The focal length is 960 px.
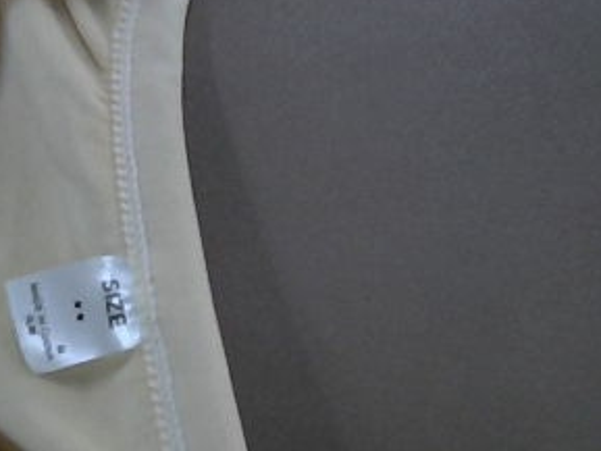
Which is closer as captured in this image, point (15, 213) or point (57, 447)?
point (57, 447)

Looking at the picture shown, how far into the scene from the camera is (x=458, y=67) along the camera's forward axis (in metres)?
0.218

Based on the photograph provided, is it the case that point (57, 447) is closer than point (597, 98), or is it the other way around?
point (57, 447)

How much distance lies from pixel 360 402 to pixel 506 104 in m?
0.072

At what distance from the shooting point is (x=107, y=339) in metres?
0.187

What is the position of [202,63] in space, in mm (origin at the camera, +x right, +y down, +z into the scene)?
(-23, -37, 222)

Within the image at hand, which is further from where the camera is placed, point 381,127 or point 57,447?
point 381,127

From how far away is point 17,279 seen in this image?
196 mm

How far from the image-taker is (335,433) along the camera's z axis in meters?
0.197

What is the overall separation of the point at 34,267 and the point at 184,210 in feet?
0.110

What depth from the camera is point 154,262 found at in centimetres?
19.0

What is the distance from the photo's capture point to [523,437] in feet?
0.640

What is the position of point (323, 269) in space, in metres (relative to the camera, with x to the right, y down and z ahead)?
(0.005, 0.009, 0.207)

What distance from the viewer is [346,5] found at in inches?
8.81

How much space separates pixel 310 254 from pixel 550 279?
0.164 ft

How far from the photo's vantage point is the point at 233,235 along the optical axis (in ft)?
0.689

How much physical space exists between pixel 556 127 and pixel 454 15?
0.034 metres

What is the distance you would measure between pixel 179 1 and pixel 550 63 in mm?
84

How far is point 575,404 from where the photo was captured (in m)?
0.197

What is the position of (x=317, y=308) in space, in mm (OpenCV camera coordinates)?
(3, 18, 205)
